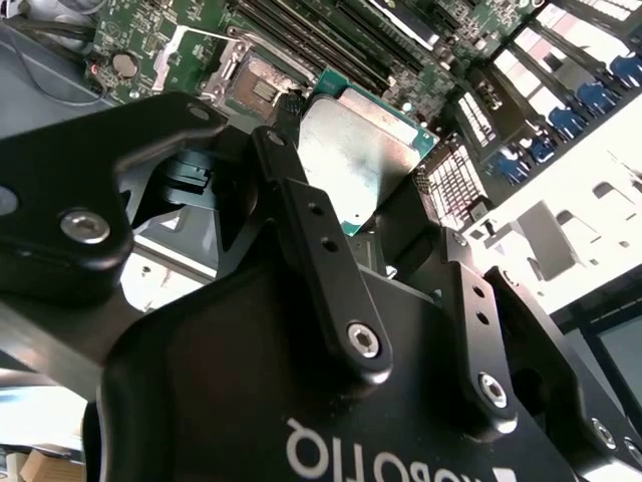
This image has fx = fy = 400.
Prompt: Find the depth of the spot at pixel (x=82, y=346).
1: 4.0 in
2: 10.4 in
3: 2.4 in
4: 6.4 in
Response: 3

Prompt: Quick one: depth of the spot at pixel (x=96, y=132)?
1: 1.9 in
2: 3.2 in
3: 5.5 in
4: 9.5 in
Response: 2

Prompt: Roughly how much farther back than the spot at pixel (x=635, y=164) is the spot at pixel (x=635, y=227)?
1: 2.5 in
2: 0.9 in
3: 1.5 in
Response: 1

Prompt: The spot at pixel (x=74, y=377): less than 1.3 in from camera?
1: No
2: Yes
Response: 1

Prompt: Where along the depth axis is the spot at pixel (x=380, y=286), counting from the camera?
1: 5.4 in
2: 3.8 in
Response: 2

Prompt: I'd like to know the distance between the spot at pixel (x=74, y=377) and the spot at pixel (x=635, y=164).
1: 35.9 in
2: 63.7 in
3: 11.4 in
4: 20.3 in
Response: 4

Prompt: Estimate, in the real 3D scene, the distance from the spot at pixel (x=96, y=132) to the spot at pixel (x=635, y=227).
1: 42.7 in
2: 12.1 in
3: 6.5 in
4: 22.8 in
Response: 4

Prompt: So how far away from us is the spot at pixel (x=114, y=283) in this picture?
1: 0.7 in
2: 1.4 in
3: 2.7 in
Response: 3

